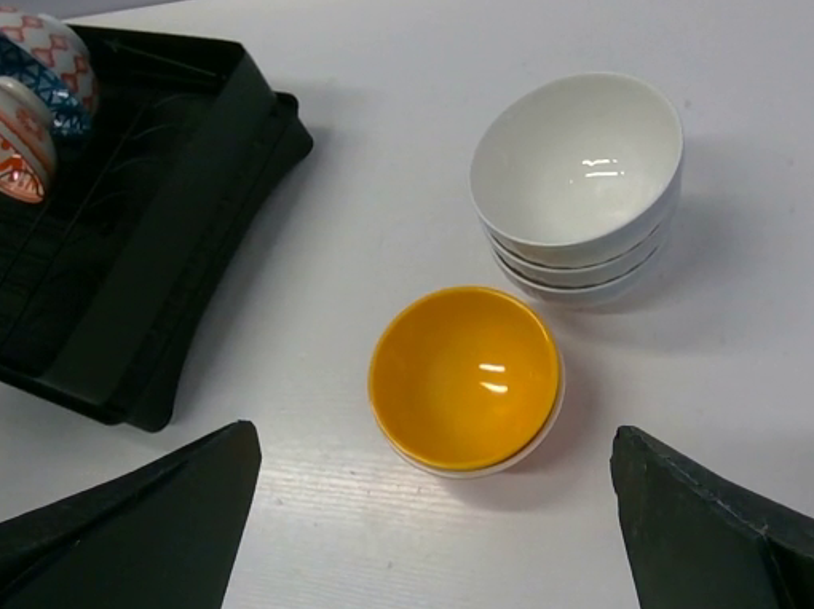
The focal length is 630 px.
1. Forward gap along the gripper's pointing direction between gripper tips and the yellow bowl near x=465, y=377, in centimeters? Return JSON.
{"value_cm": 16.6}
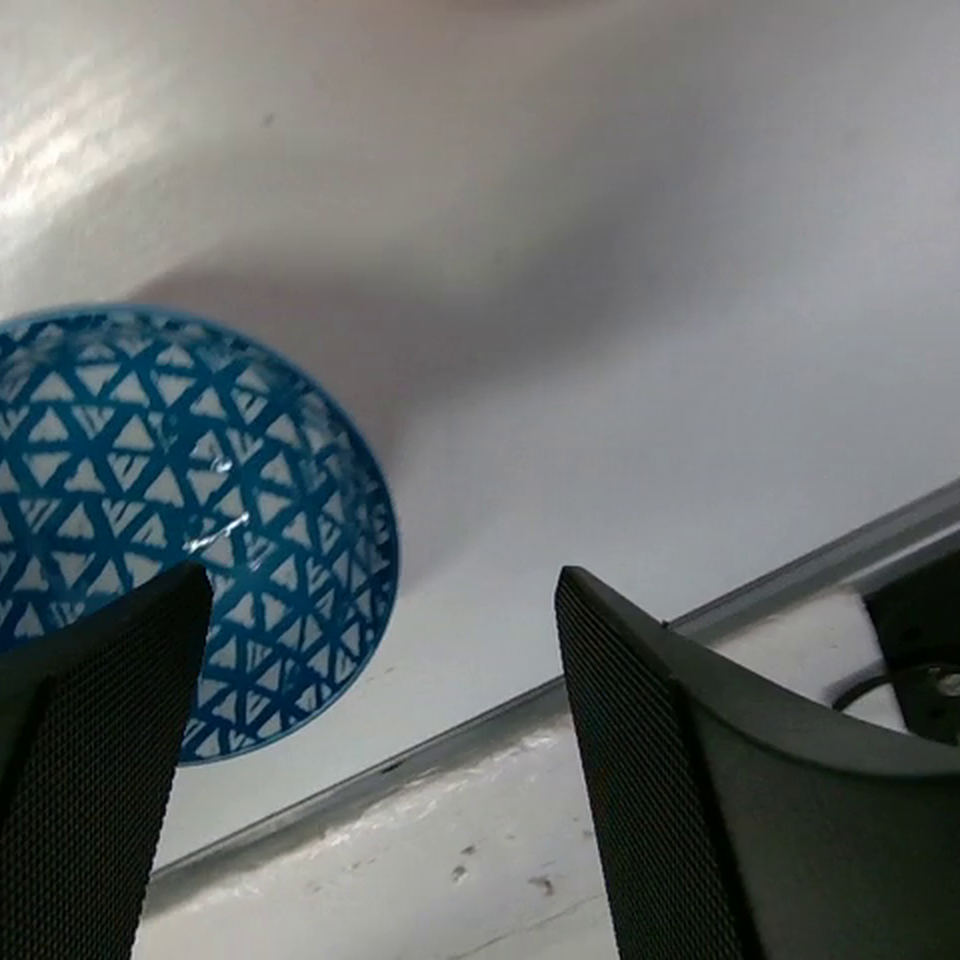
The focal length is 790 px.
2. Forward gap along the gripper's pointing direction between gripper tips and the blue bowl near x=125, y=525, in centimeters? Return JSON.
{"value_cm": 4.9}
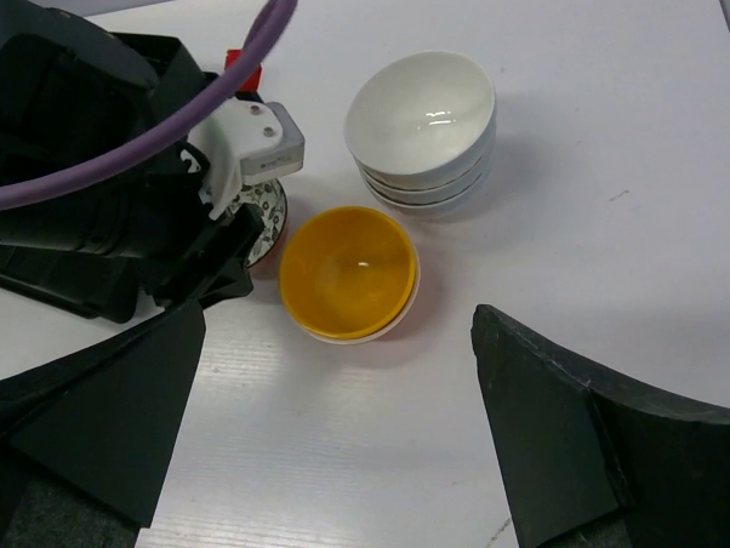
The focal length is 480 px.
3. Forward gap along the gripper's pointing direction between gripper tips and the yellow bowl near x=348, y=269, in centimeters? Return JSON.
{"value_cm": 17.7}
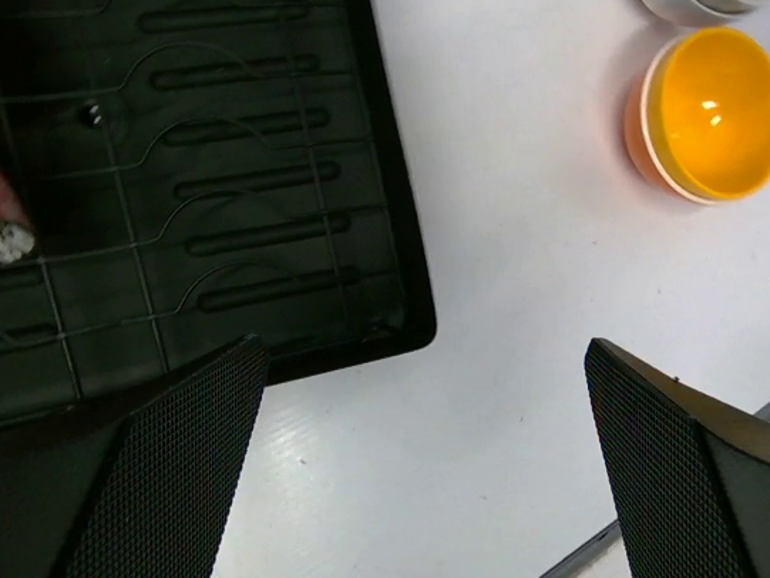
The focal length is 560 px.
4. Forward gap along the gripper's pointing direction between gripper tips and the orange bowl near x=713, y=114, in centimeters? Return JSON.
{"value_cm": 26.9}
